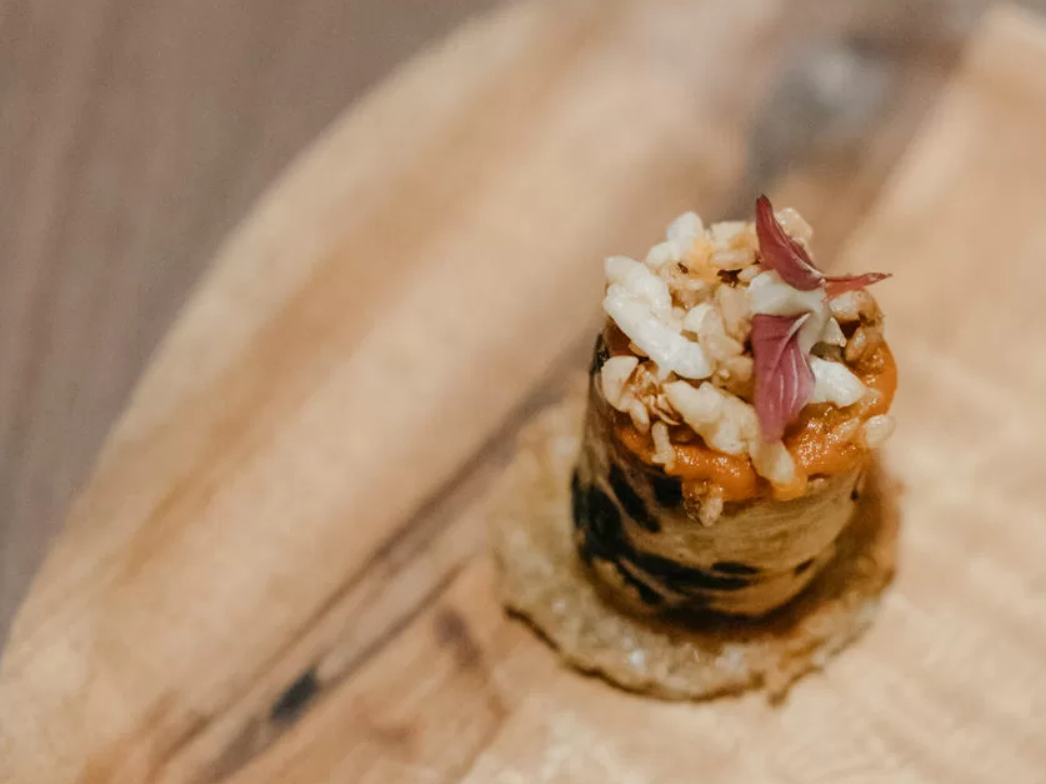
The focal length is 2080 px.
Which is at less depth: pixel (941, 251) or the plated appetizer at (712, 468)?
=> The plated appetizer at (712, 468).
Estimate how far from the lens the crispy rice cracker base at (664, 643) is.
=> Around 26.8 cm.
At what distance from the camera does pixel (885, 624) appear?
=> Around 27.0 cm.
Let me know the depth of pixel (711, 190).
=> Around 30.0 cm.
How far does the crispy rice cracker base at (664, 643) sit from the plated appetizer at (712, 468)?
=> Around 3.9 cm.
Tell me the distance from the camera to pixel (135, 722).
=> Around 25.4 cm.
Based on this photo, what's the distance between pixel (885, 624) and pixel (711, 190)?
=> Around 7.2 cm.
